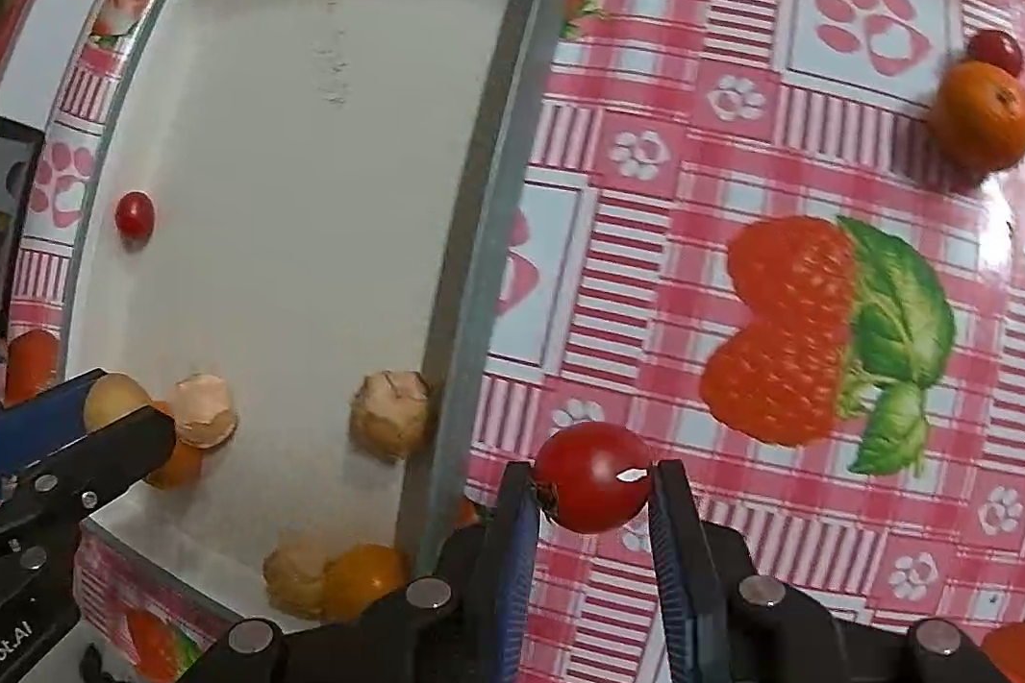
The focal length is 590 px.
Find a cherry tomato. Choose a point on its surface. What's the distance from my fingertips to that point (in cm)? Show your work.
Where the fingertips would meet: at (595, 495), depth ≈ 12.9 cm
Cherry tomato: at (591, 475), depth ≈ 11.1 cm
Forward = object depth - fingertip depth = 11.1 - 12.9 = -1.8 cm
Right of the fingertips ≈ -0.1 cm
Down from the fingertips ≈ -0.9 cm
Distance = √(forward² + right² + down²) = √((-1.8)² + (-0.1)² + (-0.9)²) = 2.0 cm
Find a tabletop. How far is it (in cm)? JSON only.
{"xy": [893, 349], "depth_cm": 18.2}
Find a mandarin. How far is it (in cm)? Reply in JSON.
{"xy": [985, 114], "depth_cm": 15.3}
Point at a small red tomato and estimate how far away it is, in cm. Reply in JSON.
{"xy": [995, 49], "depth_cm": 16.3}
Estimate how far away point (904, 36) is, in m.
0.19
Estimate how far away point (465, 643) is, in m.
0.07
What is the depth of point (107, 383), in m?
0.14
